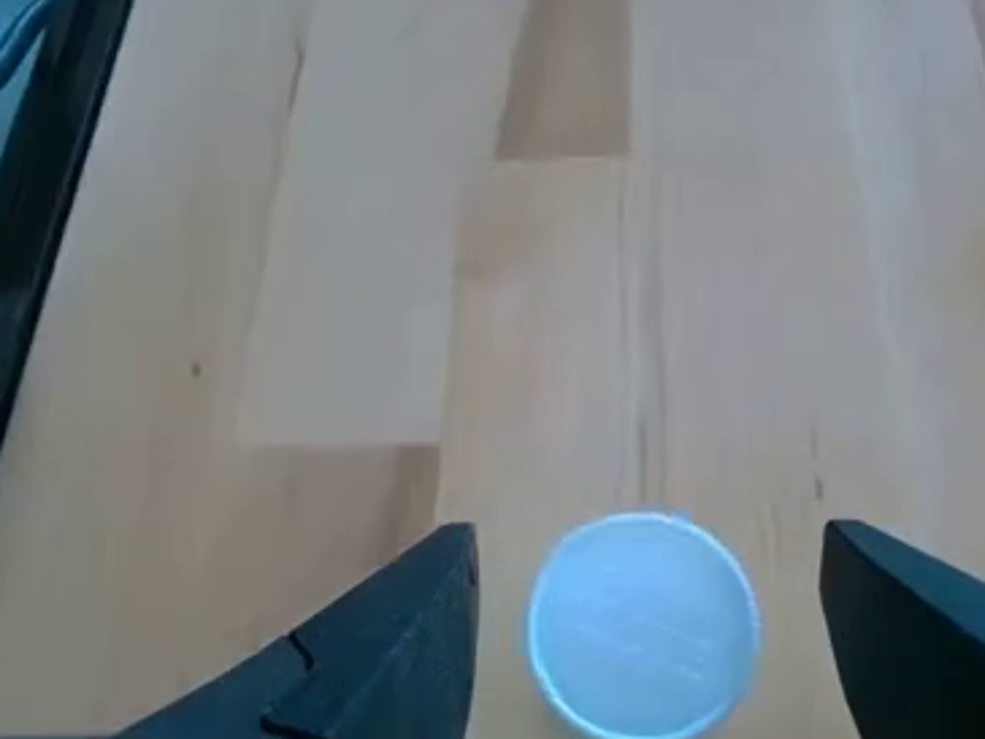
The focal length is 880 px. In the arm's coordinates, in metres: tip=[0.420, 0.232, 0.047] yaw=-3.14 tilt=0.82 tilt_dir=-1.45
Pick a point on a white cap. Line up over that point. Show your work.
White cap: at (645, 626)
Going straight down, the gripper lands at: (666, 556)
Gap right in the image: about -0.003 m
Gap up in the image: about -0.009 m
Image right, in the arm's axes = (cos(yaw), sin(yaw)) = (cos(-3.14), sin(-3.14)) = (-1.000, -0.002)
Image up, in the arm's axes = (-sin(yaw), cos(yaw)) = (0.002, -1.000)
Move = gap right * image right + gap up * image up = -0.003 * (-1.000, -0.002) + (-0.009) * (0.002, -1.000) = (0.003, 0.009) m
New position = tip + move = (0.420, 0.232) + (0.003, 0.009) = (0.423, 0.241) m
Distance to move = sqrt(0.003^2 + 0.009^2) = 0.009 m
Lined up to begin with (within 0.02 m)? 0.009 < 0.02, so yes
